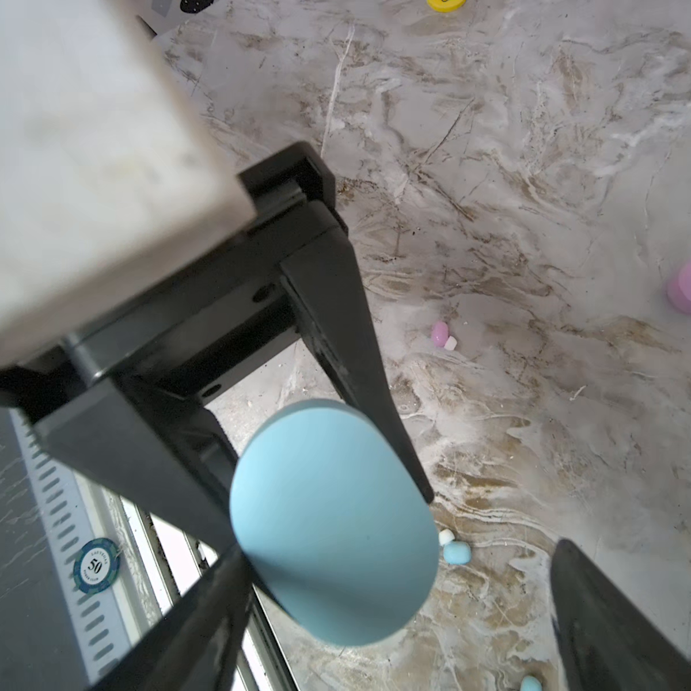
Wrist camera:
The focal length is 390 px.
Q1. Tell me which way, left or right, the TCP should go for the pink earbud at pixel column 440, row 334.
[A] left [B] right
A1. [B]

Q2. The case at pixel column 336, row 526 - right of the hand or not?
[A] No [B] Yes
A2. [A]

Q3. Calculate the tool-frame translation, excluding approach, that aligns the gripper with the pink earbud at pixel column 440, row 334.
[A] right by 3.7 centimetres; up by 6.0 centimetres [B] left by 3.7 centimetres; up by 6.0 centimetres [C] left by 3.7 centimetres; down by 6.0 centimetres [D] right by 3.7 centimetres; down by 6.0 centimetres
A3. [D]

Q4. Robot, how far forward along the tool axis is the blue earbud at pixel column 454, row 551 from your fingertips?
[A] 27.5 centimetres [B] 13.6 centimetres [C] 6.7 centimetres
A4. [B]

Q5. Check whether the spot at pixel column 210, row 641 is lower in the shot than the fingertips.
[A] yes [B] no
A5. [A]

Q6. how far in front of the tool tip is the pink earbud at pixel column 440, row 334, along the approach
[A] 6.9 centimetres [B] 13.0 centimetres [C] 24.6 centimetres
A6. [C]

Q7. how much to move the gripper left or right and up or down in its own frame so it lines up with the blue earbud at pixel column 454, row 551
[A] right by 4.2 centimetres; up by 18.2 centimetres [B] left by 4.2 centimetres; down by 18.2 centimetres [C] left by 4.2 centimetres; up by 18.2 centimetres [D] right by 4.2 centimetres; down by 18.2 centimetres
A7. [D]

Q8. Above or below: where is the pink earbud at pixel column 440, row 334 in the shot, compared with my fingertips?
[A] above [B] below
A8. [A]

